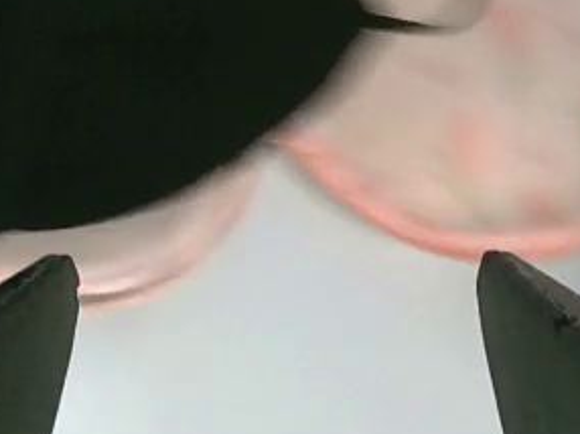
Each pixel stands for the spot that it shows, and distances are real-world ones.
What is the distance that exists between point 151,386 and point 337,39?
149 mm

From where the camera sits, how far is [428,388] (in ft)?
1.149

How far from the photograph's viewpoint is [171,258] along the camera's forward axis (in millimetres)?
283

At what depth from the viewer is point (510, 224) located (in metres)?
0.369

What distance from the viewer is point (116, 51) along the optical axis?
0.262 metres

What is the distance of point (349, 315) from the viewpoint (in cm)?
32.6

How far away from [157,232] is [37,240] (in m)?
0.042

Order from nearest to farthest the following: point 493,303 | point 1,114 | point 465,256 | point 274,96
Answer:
point 493,303, point 1,114, point 274,96, point 465,256

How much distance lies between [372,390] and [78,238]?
142 millimetres

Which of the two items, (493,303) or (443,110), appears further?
(443,110)

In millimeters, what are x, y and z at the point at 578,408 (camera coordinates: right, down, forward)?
(37, 25, 103)

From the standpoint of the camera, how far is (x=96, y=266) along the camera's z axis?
26.8 centimetres

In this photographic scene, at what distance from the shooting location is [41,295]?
0.423 feet

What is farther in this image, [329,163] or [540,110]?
[540,110]

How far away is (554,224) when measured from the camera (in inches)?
15.30

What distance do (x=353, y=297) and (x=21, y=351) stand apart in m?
0.218

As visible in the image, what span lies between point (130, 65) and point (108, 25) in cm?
1.5

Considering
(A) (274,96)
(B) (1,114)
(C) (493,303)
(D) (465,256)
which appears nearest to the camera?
(C) (493,303)

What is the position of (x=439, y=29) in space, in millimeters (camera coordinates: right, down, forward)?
(63, -81, 340)

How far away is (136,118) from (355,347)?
0.133 m

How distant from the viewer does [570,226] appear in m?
0.395

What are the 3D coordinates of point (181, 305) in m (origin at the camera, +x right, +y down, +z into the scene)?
(-0.041, 0.032, 0.286)
